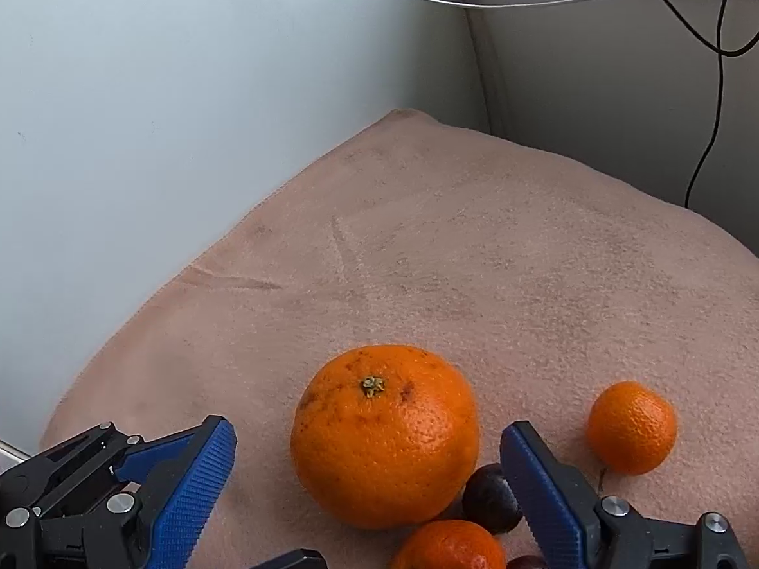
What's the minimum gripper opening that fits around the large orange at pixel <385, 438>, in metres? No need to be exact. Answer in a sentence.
The width of the large orange at pixel <385, 438> is 0.07 metres.
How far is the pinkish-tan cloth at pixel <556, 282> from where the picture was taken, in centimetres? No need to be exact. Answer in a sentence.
From the viewpoint of this photo, the pinkish-tan cloth at pixel <556, 282> is 19 centimetres away.
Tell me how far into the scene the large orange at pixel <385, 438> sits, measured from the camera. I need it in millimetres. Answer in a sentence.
In this image, the depth of the large orange at pixel <385, 438> is roughly 123 millimetres.
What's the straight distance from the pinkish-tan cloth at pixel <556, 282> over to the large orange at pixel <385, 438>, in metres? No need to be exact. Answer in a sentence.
The vector from the pinkish-tan cloth at pixel <556, 282> to the large orange at pixel <385, 438> has a length of 0.13 metres.
